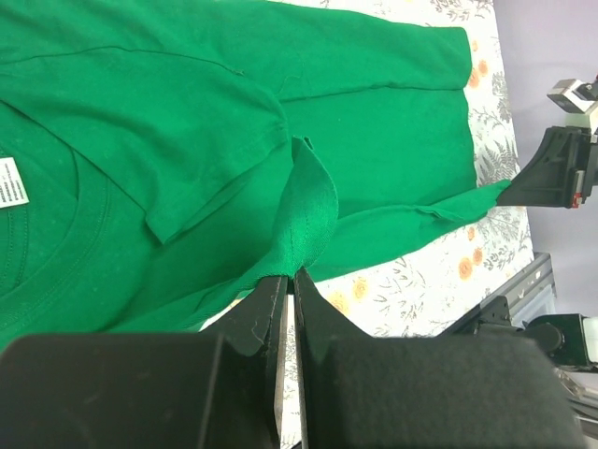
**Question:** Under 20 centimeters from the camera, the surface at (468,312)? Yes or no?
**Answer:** No

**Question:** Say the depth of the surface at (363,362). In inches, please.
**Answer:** Depth: 1.4 inches.

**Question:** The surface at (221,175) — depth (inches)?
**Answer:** About 12.3 inches from the camera.

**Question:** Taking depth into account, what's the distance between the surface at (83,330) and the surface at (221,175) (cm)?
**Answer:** ~15.5 centimeters

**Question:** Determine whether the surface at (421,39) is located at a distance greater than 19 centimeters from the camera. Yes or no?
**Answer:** Yes

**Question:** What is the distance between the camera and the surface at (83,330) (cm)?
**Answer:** The depth is 25.1 centimeters.

